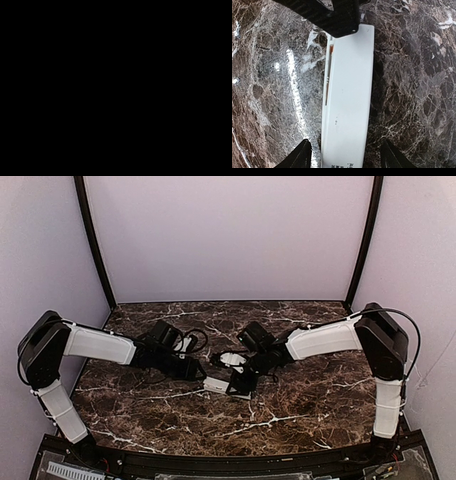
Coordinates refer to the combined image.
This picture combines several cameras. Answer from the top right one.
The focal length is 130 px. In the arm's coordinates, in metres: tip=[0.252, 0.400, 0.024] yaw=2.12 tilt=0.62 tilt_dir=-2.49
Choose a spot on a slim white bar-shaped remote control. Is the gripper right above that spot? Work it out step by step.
Slim white bar-shaped remote control: pixel (347, 103)
Spot straight below the gripper: (346, 146)
Error right in the image ≈ 0.001 m
Error up in the image ≈ 0.034 m
Image right, in the arm's axes = (cos(yaw), sin(yaw)) = (cos(2.12), sin(2.12)) = (-0.522, 0.853)
Image up, in the arm's axes = (-sin(yaw), cos(yaw)) = (-0.853, -0.522)
Move = error right × image right + error up × image up = 0.001 × (-0.522, 0.853) + 0.034 × (-0.853, -0.522) = (-0.030, -0.017) m
Goal = tip + move = (0.252, 0.400) + (-0.030, -0.017) = (0.222, 0.383) m
Distance to move = √((-0.030)² + (-0.017)²) = 0.034 m
Lined up (within 0.02 m)? 0.034 ≥ 0.02, so no
